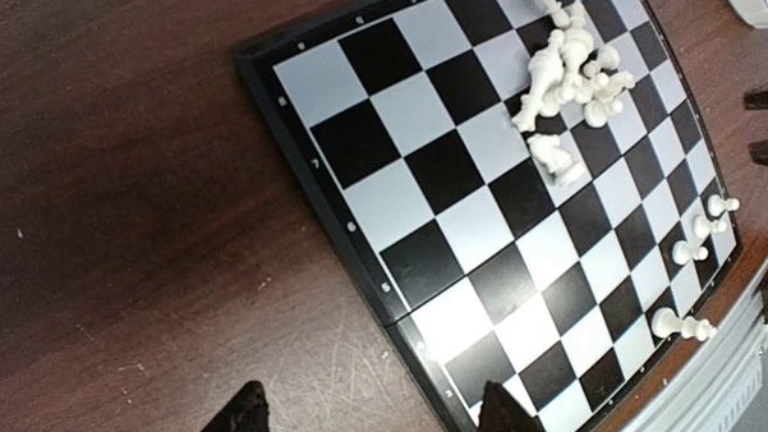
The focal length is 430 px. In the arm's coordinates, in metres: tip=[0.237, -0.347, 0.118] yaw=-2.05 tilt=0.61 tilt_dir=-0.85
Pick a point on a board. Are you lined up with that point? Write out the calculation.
Board: pixel (514, 279)
Spot straight below the gripper: (320, 323)
Gap right in the picture ≈ 0.095 m
Gap up in the picture ≈ 0.020 m
Picture right, in the arm's axes = (cos(yaw), sin(yaw)) = (cos(-2.05), sin(-2.05)) = (-0.461, -0.887)
Picture up, in the arm's axes = (-sin(yaw), cos(yaw)) = (0.887, -0.461)
Move = gap right × picture right + gap up × picture up = 0.095 × (-0.461, -0.887) + 0.020 × (0.887, -0.461) = (-0.026, -0.093) m
New position = tip + move = (0.237, -0.347) + (-0.026, -0.093) = (0.211, -0.440) m
Distance to move = √((-0.026)² + (-0.093)²) = 0.097 m
Lined up (within 0.02 m)? 0.097 ≥ 0.02, so no
